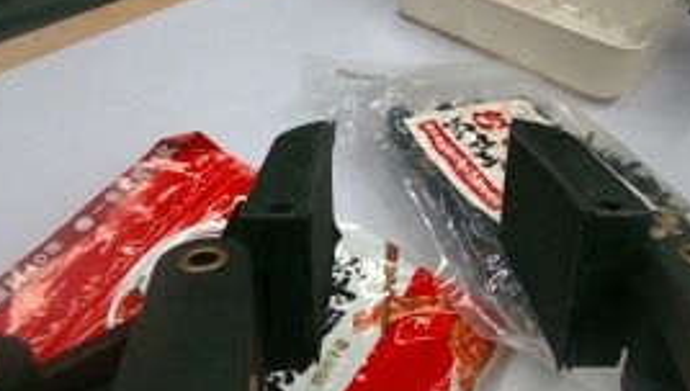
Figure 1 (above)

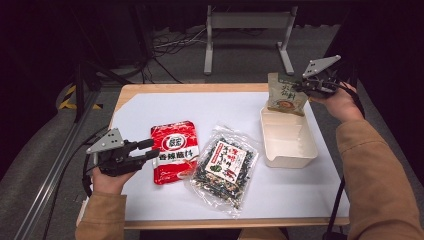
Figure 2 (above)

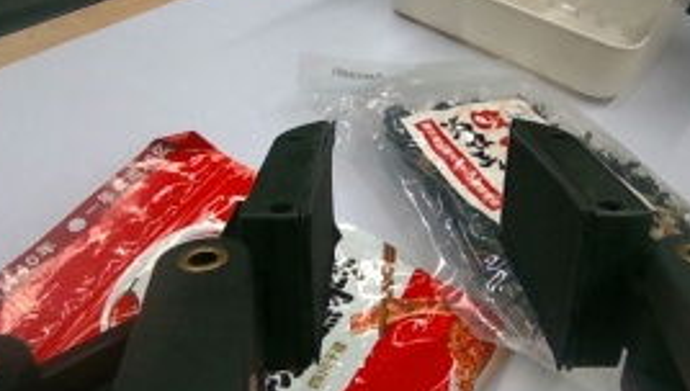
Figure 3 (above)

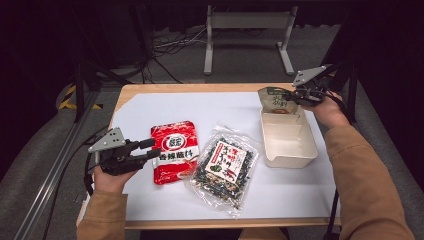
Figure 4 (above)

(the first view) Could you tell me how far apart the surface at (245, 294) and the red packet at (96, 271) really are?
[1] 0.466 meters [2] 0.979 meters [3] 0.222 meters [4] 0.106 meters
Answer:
[3]
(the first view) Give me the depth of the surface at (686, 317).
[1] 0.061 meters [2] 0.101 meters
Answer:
[1]
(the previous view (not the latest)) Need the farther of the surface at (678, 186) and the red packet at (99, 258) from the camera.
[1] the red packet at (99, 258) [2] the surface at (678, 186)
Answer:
[2]
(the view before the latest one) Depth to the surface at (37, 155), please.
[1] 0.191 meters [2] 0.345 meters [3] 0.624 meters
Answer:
[2]
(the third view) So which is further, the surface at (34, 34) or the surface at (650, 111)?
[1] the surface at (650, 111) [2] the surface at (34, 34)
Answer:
[2]
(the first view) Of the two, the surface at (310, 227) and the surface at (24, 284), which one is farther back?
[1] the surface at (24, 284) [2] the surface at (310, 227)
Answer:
[1]
